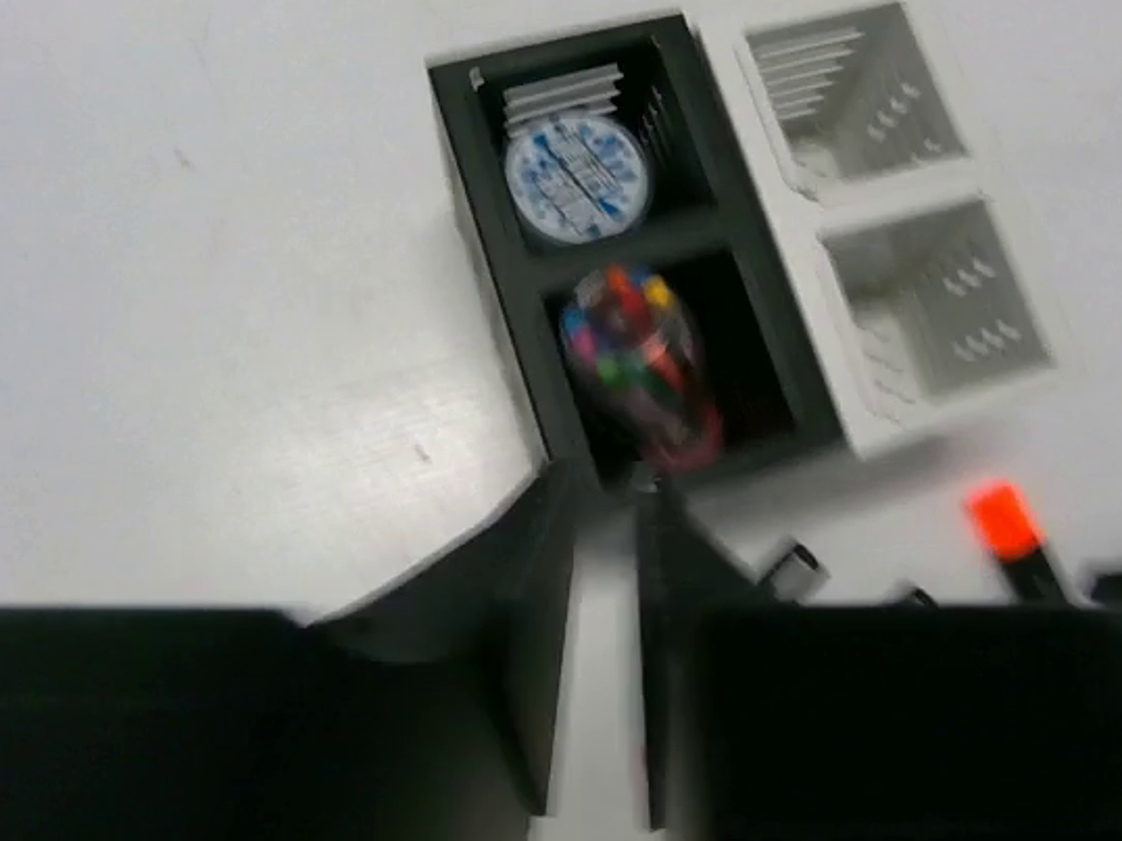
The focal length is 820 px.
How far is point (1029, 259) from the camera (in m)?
0.328
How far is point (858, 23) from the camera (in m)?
0.354
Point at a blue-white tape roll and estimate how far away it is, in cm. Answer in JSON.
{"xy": [580, 176], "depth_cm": 34.9}
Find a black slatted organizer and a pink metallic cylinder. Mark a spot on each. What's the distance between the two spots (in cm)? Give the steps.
Black slatted organizer: at (484, 232), depth ≈ 30.2 cm
Pink metallic cylinder: at (645, 364), depth ≈ 27.7 cm
Offset across the image ≈ 7.7 cm
Depth offset = 30.2 − 27.7 = 2.5 cm
Total distance = √(offset across the image² + depth offset²) = √(7.7² + 2.5²) = 8.1 cm
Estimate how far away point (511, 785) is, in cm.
8.0
